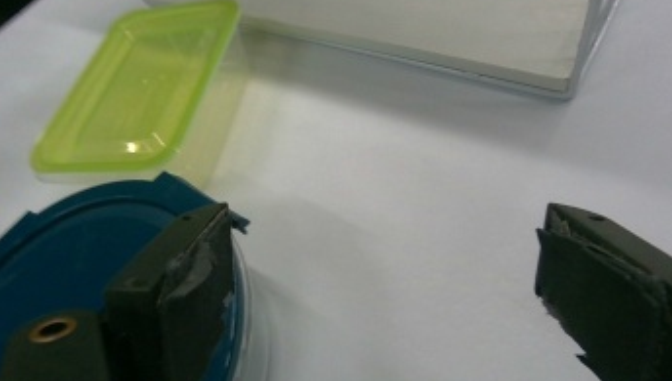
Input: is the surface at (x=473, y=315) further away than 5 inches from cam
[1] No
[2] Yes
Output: 2
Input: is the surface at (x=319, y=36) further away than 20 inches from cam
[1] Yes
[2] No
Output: 2
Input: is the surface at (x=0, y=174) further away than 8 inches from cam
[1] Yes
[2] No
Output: 1
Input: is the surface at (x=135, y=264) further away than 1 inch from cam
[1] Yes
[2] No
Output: 1
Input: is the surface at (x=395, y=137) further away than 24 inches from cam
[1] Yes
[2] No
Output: 2
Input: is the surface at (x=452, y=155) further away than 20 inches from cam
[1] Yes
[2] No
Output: 2
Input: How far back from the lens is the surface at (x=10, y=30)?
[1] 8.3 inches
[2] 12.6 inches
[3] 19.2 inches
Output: 3
